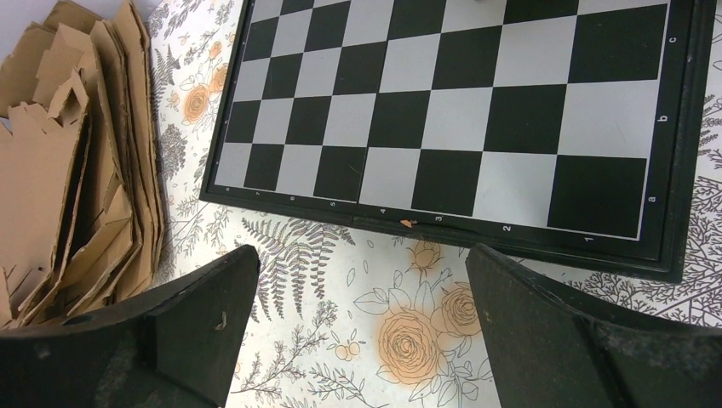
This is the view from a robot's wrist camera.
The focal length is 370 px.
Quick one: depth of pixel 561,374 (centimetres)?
Roughly 7.9 cm.

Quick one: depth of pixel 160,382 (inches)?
Roughly 3.1 in.

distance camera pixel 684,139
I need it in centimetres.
Roughly 15.1 cm.

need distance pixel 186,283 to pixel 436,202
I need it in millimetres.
Roughly 138 mm.

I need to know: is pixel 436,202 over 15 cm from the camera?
Yep.

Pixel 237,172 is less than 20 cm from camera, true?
Nope.

